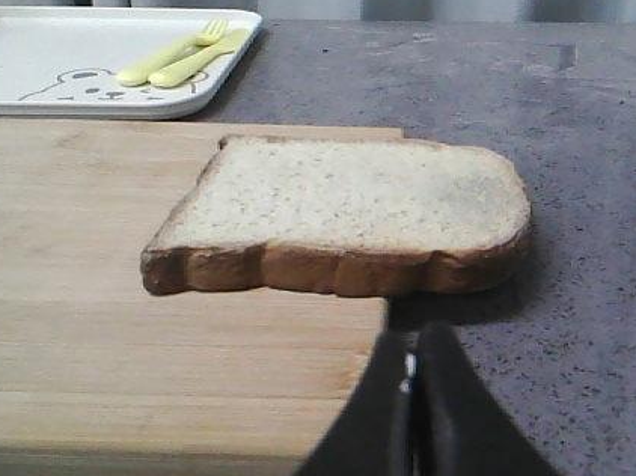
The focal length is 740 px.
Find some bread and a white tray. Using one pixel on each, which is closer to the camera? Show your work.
Bread: pixel (345, 213), depth ≈ 28.5 cm
White tray: pixel (21, 64), depth ≈ 55.4 cm
Depths: 28.5 < 55.4
Answer: bread
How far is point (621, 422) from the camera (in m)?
0.229
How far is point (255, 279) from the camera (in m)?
0.265
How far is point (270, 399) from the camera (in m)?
0.215
